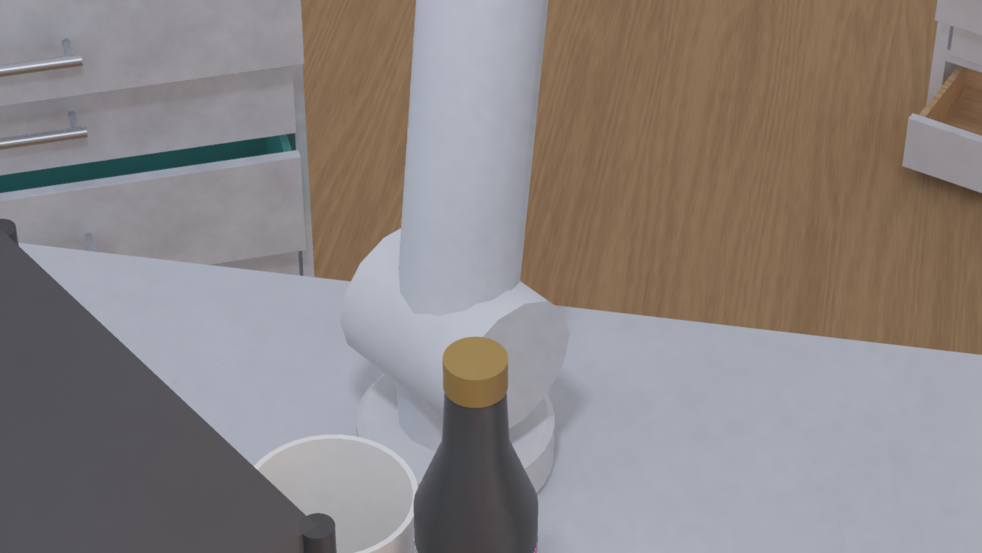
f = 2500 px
camera range to the bottle at [475, 463]: 1.16 metres.
point [348, 278] distance from viewpoint: 2.84 metres.
point [517, 170] depth beyond point [217, 488]: 0.31 metres.
camera-to-point [501, 308] distance: 1.31 metres.
